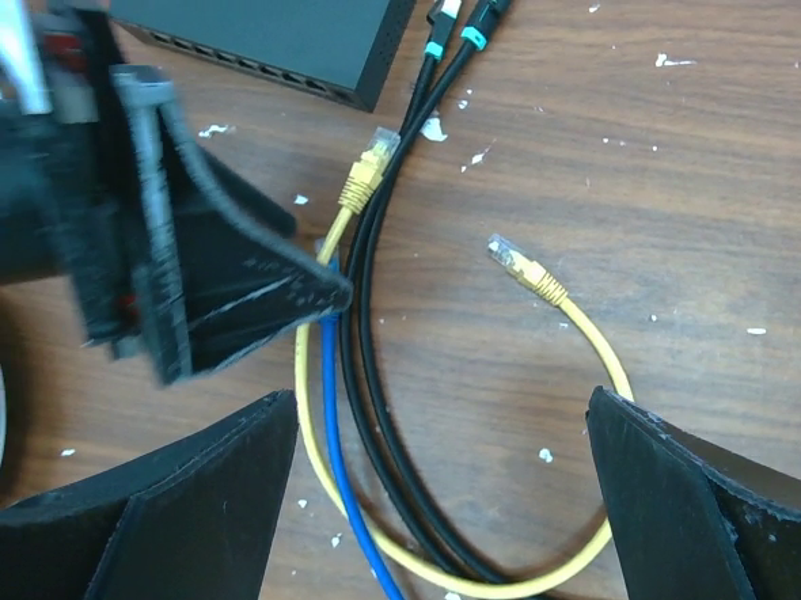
Determine whether the matte black box at (330,48) is down or up from the yellow plug at (526,270) in the image. up
To get to the yellow plug at (526,270) in this view, which way must the matte black box at (330,48) slide, left or right? right
